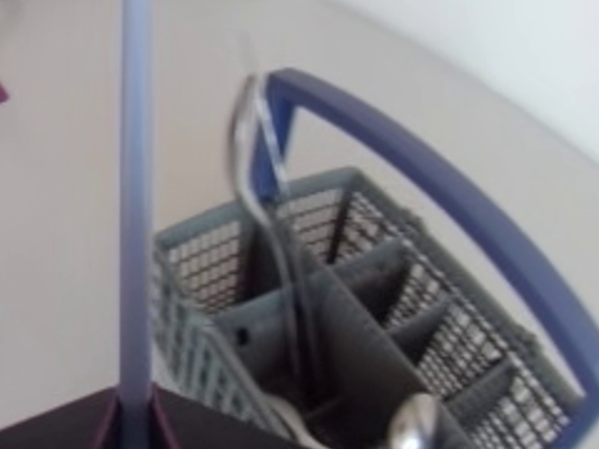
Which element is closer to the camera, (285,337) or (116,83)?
(285,337)

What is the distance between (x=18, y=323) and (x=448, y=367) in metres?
0.303

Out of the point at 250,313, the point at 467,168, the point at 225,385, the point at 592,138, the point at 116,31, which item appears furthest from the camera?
the point at 116,31

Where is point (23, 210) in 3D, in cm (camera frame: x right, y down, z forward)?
(-24.3, -1.4, 46.2)

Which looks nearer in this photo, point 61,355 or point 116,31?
point 61,355

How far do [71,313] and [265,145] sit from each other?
20.7 cm

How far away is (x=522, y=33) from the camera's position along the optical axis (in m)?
0.697

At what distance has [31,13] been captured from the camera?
2.572 ft

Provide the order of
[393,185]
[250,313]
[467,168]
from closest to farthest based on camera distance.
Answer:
[250,313]
[393,185]
[467,168]

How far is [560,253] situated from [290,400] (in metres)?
0.348

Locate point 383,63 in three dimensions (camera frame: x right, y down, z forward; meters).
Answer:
(0.124, -0.220, 0.765)

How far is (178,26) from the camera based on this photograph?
2.546 ft

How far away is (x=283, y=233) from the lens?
32.3 cm

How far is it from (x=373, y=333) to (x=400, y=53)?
612mm

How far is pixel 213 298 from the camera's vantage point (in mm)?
369

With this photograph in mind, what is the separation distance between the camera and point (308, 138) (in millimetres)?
601

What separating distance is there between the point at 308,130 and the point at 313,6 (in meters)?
0.379

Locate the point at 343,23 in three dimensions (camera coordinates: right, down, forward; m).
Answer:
(0.080, -0.309, 0.850)

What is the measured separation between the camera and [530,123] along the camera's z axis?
717mm

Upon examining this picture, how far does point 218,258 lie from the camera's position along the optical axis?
346 millimetres

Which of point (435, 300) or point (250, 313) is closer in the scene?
point (250, 313)

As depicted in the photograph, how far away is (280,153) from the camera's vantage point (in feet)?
1.005

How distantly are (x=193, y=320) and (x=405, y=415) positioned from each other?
113mm
